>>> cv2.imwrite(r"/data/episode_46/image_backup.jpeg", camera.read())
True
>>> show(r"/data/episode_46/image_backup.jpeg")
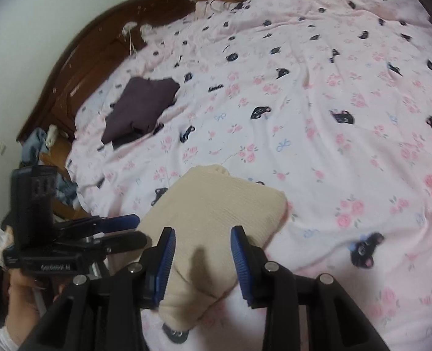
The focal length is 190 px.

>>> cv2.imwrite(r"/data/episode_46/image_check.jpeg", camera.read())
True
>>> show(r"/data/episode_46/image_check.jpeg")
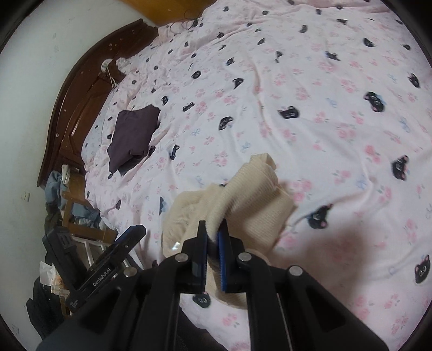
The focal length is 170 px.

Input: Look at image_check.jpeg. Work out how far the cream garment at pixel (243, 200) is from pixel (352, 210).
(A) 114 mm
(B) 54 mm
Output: A
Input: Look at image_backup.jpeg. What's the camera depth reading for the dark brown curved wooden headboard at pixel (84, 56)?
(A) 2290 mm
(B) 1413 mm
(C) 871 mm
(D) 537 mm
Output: C
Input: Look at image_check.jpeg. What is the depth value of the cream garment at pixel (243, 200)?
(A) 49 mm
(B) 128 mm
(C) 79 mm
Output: B
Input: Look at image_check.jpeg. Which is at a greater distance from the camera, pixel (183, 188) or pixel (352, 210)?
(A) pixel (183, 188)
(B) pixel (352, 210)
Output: A
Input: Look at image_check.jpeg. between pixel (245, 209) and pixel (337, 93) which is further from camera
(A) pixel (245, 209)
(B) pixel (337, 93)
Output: B
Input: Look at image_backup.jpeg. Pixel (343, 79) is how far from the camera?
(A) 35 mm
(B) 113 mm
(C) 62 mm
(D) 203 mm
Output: D
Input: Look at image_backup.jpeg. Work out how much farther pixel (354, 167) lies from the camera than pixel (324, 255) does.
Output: 23 mm
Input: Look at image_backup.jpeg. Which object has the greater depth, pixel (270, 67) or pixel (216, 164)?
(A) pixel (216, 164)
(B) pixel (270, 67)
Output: B
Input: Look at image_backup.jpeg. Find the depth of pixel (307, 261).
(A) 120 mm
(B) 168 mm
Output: A
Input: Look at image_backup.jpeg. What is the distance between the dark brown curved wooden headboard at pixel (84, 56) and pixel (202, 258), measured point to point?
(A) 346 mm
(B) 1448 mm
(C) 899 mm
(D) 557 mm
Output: B
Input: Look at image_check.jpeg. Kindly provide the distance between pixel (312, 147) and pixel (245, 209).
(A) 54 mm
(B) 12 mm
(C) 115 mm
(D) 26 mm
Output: C
